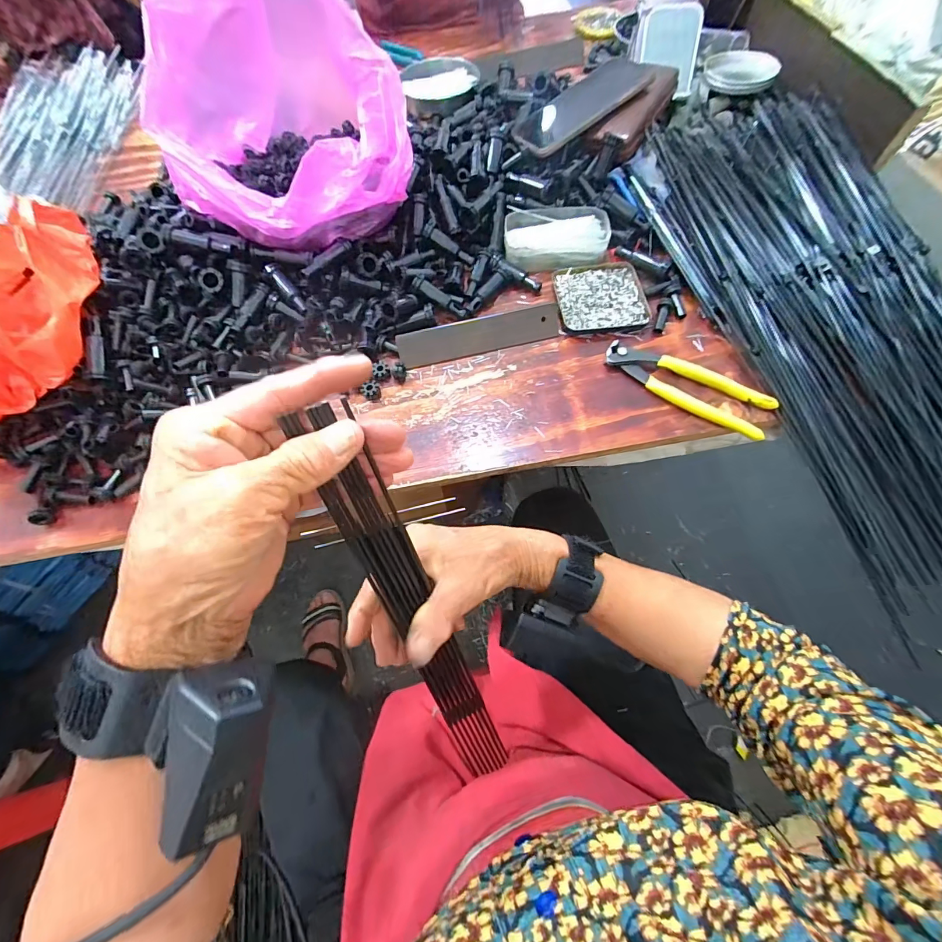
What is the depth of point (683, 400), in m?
0.416
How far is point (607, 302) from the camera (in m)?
0.473
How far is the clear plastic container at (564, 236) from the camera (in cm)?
49.5
